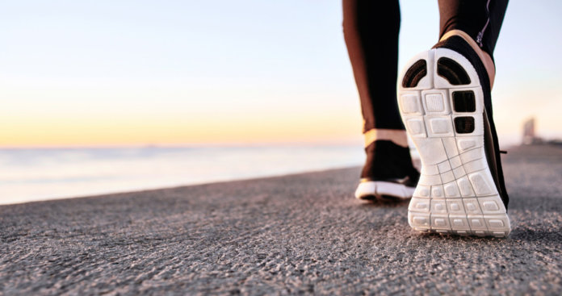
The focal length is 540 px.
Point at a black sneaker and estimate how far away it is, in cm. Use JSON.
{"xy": [453, 143], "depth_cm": 64.4}
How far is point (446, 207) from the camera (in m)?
0.648
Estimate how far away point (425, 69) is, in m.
0.632
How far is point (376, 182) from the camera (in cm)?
92.4
